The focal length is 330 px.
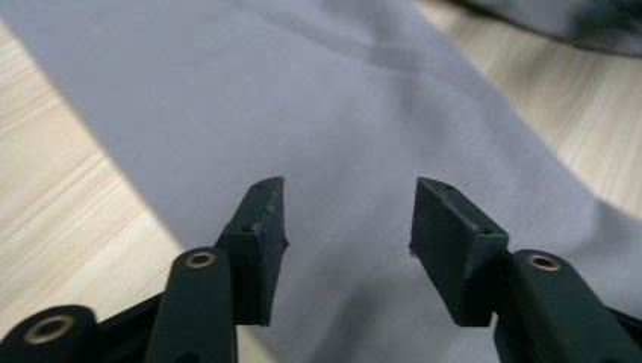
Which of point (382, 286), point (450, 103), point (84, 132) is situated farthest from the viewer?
point (450, 103)

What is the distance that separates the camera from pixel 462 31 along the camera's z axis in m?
0.21

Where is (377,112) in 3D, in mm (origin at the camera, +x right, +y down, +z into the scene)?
(29, -36, 170)

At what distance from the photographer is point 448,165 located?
0.519 feet

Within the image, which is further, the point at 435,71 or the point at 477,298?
the point at 435,71

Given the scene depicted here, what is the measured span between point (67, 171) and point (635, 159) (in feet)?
0.90

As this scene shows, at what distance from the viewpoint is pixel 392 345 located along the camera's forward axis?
0.393 ft

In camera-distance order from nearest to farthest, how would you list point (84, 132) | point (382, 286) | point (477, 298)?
point (477, 298) → point (382, 286) → point (84, 132)

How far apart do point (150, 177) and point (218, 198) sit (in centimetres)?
3.2

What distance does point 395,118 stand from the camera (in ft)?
0.55

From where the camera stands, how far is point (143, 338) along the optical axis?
6.1 centimetres

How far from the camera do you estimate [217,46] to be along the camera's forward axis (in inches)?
7.22

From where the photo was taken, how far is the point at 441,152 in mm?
161

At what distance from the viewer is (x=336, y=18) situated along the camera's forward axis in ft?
0.66

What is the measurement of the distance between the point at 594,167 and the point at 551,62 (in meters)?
0.07

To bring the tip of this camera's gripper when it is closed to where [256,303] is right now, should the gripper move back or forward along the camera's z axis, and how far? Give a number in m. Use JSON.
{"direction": "back", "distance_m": 0.040}

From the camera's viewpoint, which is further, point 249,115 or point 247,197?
point 249,115

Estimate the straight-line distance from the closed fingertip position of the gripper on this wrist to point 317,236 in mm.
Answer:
30

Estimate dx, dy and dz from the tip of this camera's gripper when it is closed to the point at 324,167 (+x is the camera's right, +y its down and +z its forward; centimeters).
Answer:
(-0.8, -1.4, 3.9)

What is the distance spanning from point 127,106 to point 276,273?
0.12 m

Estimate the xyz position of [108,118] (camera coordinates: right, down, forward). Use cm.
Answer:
(-10.2, -3.0, 15.6)

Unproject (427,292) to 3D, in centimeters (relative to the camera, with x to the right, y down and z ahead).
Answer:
(4.2, 4.4, 13.0)

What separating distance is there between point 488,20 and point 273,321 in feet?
0.73

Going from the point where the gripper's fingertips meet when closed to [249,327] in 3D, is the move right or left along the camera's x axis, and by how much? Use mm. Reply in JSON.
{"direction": "left", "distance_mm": 36}

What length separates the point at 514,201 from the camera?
0.15 metres

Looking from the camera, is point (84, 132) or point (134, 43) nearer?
point (84, 132)

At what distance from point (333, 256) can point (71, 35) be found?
0.18m
